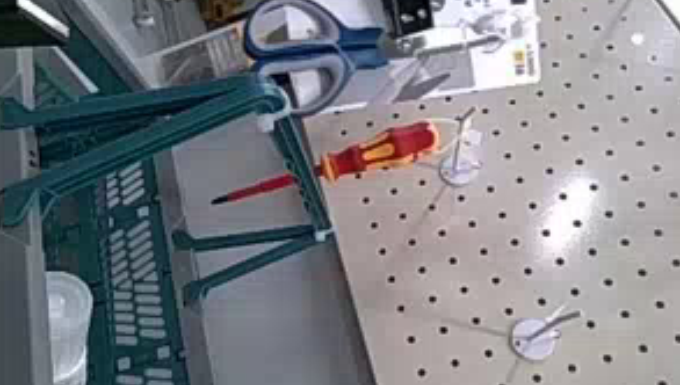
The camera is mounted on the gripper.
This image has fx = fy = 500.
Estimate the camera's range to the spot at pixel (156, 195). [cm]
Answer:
It's about 40.9 centimeters away.
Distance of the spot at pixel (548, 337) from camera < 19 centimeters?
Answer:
no
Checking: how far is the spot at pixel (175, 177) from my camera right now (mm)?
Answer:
The camera is 416 millimeters from the spot at pixel (175, 177).
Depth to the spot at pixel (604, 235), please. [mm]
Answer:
Depth: 453 millimeters.
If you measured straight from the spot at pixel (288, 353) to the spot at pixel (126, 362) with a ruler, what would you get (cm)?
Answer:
The distance is about 16.4 centimeters.
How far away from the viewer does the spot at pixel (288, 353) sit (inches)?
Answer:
It's about 18.9 inches away.
